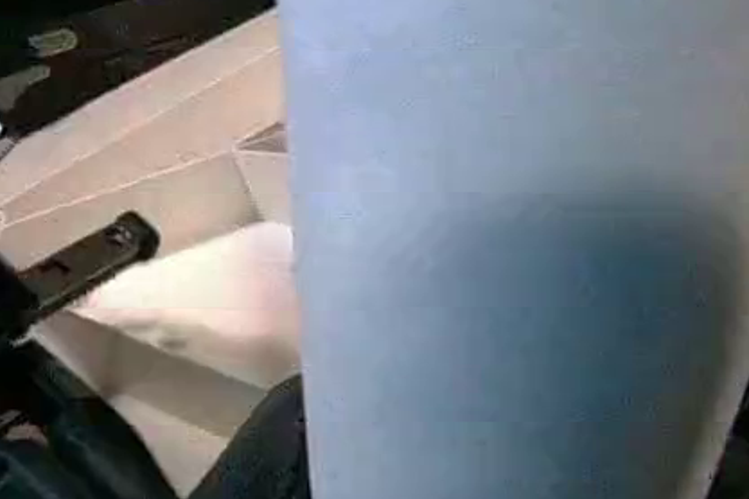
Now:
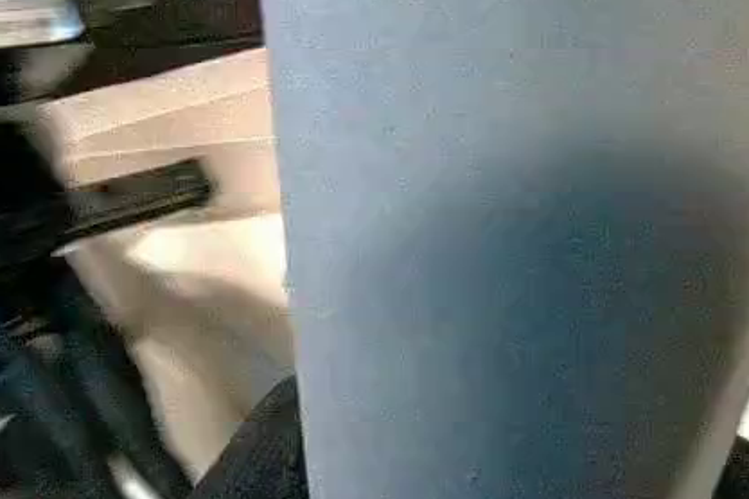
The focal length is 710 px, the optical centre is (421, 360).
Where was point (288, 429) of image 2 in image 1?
on the gripper
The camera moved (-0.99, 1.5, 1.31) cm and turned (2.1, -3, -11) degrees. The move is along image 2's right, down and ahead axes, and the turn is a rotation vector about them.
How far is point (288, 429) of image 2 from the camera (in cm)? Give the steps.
Same point in image 1: it moves with the camera, so can't triangulate
Depth by eye ≈ 8.3 cm
